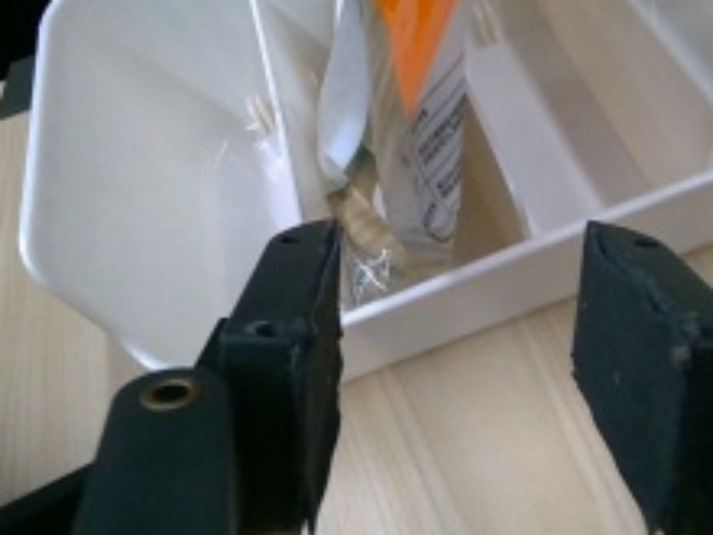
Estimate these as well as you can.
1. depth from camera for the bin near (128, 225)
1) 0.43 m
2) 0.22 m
2
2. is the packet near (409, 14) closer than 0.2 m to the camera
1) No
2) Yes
2
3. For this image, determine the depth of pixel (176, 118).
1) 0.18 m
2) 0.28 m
2
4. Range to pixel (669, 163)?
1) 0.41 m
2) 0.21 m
2
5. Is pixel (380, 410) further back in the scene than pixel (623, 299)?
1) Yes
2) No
1
